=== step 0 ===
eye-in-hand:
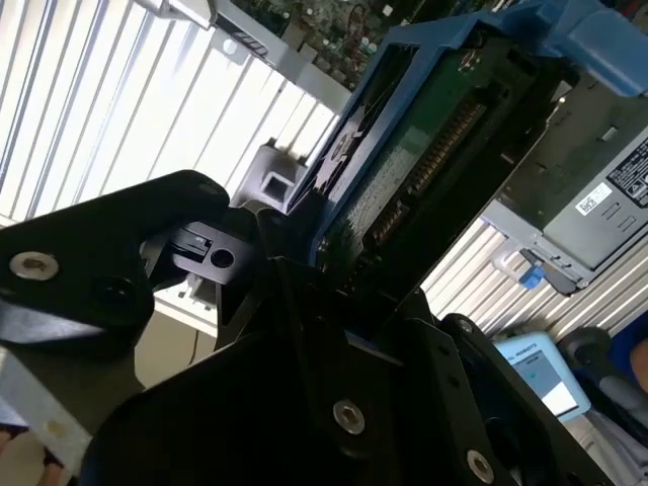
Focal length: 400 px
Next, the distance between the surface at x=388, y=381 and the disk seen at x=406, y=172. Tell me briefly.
Somewhere around 5.1cm.
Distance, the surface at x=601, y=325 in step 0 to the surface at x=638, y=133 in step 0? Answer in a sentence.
The distance is about 39.9cm.
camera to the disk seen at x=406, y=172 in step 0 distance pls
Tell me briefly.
10.2cm from the camera.
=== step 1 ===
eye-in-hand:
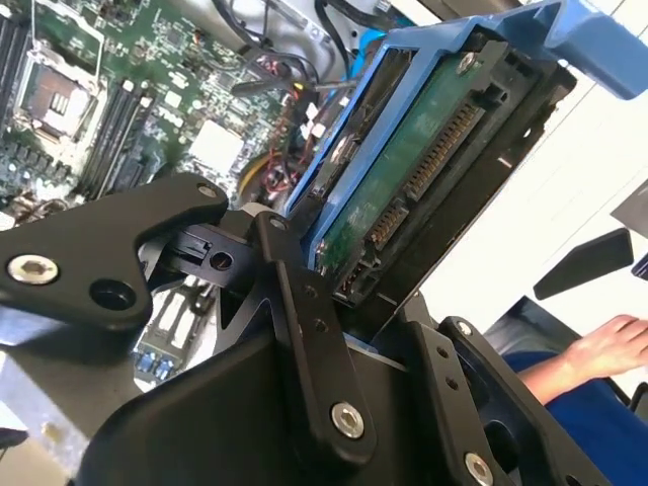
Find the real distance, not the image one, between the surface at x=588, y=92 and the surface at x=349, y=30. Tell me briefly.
About 30.2cm apart.
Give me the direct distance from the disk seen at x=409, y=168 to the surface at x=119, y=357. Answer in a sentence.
I'd say 7.6cm.
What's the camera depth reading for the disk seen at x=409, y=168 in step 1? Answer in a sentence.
I'd say 10.2cm.
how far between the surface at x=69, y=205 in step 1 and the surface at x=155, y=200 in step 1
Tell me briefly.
About 46.1cm.
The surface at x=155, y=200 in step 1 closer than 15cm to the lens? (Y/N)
Y
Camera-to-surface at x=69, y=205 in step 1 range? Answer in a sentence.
The camera is 47.3cm from the surface at x=69, y=205 in step 1.
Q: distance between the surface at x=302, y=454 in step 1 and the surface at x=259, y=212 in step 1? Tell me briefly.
Approximately 8.0cm.
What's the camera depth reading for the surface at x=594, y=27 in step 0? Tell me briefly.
Somewhere near 7.5cm.
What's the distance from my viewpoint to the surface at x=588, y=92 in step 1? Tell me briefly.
Somewhere near 44.4cm.
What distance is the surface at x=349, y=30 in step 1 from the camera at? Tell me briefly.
Estimated at 32.2cm.
